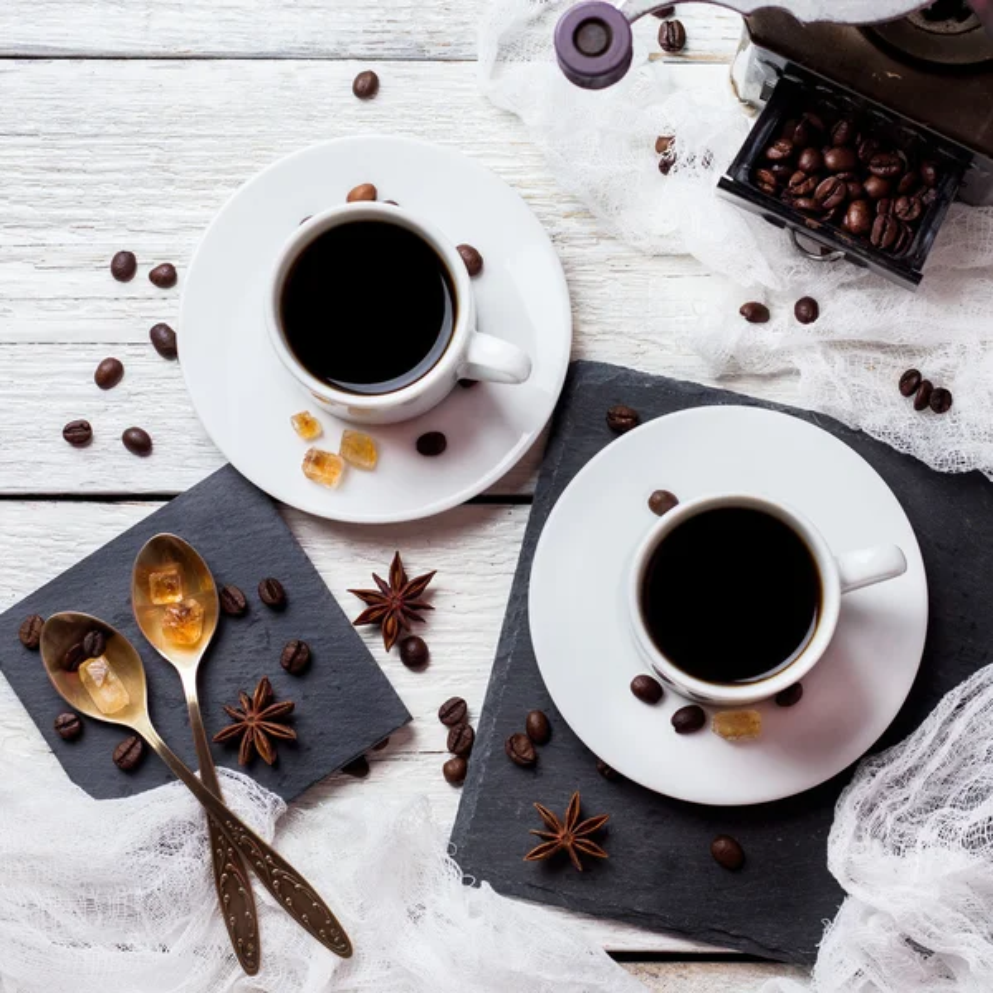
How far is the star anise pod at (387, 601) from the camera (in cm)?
79.1
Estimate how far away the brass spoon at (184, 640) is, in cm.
79.0
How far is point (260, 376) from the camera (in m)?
0.78
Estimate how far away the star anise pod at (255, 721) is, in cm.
78.7
